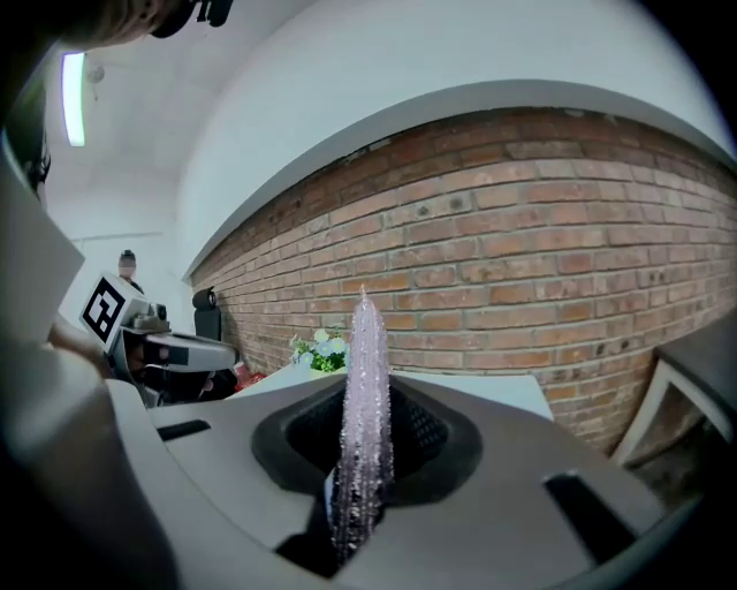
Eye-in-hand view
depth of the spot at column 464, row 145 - 33.5 cm
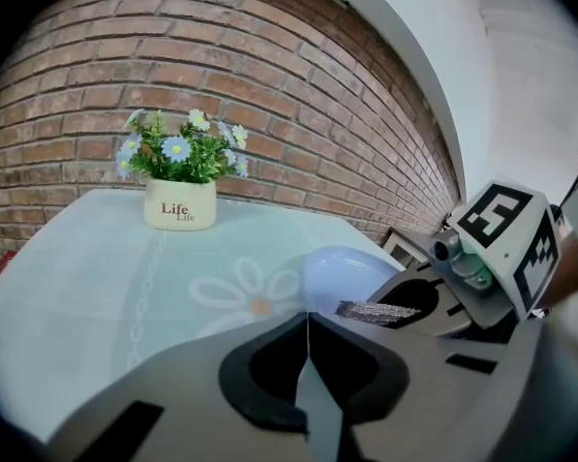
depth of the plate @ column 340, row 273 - 24.5 cm
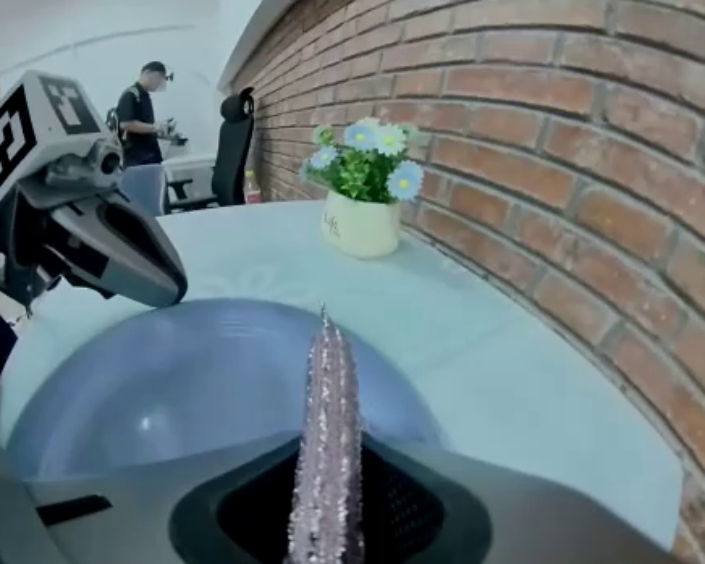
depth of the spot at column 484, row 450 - 13.0 cm
